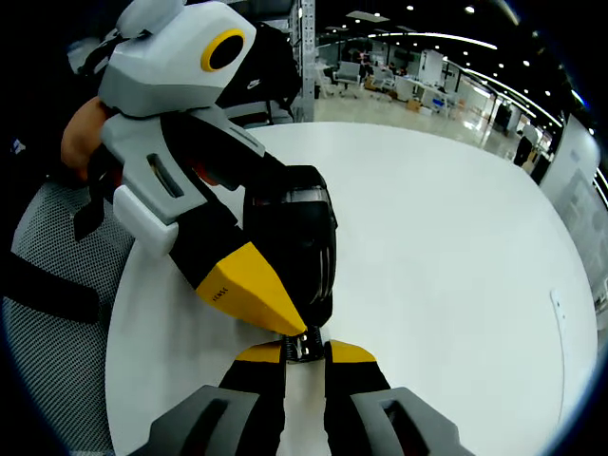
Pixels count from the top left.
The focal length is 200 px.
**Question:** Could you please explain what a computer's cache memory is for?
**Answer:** Cache memory keeps frequently used data close to the processor so it can be reached quickly.

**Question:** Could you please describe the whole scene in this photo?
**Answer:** Two grippers with yellow and black parts meet over a white table, with a dark object between them. A grey mesh chair is at the left. Behind the table is a bright office with desks, chairs and ceiling lights.

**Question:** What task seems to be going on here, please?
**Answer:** Two grippers seem to be handling a dark object together, with one gripping its metallic end.

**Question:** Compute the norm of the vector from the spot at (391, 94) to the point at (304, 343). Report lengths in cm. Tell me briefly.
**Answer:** 480.6 cm or so.

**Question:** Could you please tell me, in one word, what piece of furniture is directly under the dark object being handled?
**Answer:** Table

